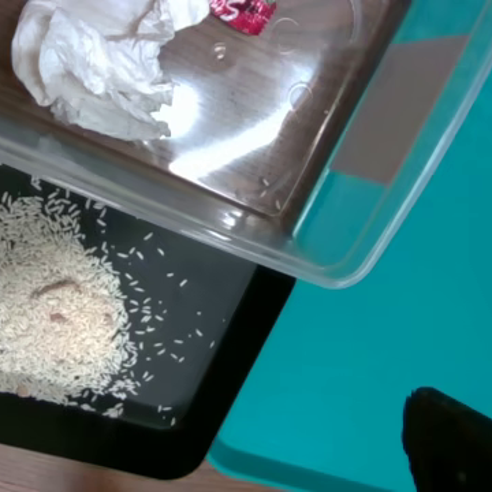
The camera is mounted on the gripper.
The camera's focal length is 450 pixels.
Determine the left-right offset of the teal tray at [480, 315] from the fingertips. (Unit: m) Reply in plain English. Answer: The left-right offset of the teal tray at [480, 315] with respect to the end effector is 0.235 m right.
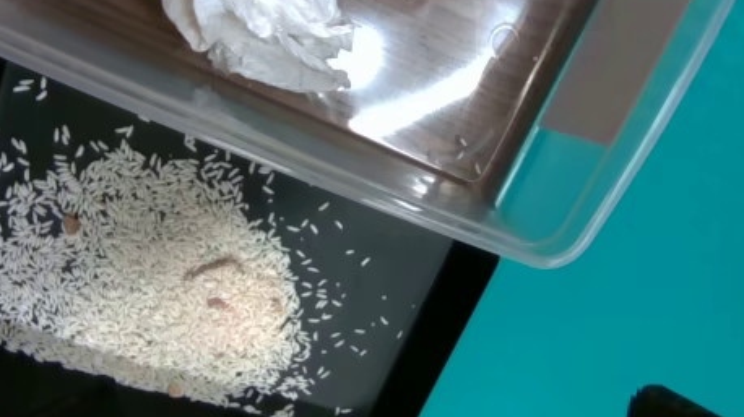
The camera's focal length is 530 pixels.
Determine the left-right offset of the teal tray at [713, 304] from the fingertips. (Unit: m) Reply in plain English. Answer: The left-right offset of the teal tray at [713, 304] with respect to the end effector is 0.232 m right.
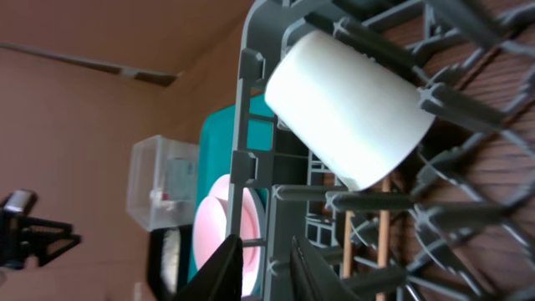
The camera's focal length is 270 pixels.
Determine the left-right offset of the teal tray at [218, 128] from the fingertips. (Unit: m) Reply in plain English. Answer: The left-right offset of the teal tray at [218, 128] with respect to the end effector is 0.093 m left.
